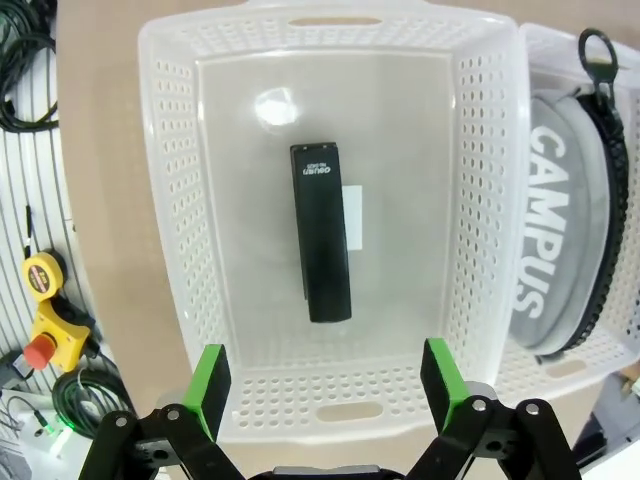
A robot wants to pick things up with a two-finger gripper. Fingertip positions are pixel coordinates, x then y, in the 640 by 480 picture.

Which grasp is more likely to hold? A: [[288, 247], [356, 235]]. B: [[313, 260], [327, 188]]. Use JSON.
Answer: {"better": "A", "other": "too_narrow"}

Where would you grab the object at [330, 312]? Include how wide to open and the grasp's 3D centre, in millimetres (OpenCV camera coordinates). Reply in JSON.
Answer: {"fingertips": [[282, 229], [357, 221]], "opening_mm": 52, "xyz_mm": [0, -15, 248]}

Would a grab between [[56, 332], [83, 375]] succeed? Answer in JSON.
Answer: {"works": false, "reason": "misses"}

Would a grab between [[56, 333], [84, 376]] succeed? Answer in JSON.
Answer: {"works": false, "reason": "finger_hits_object"}

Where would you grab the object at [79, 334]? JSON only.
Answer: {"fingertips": [[33, 308], [72, 296]]}

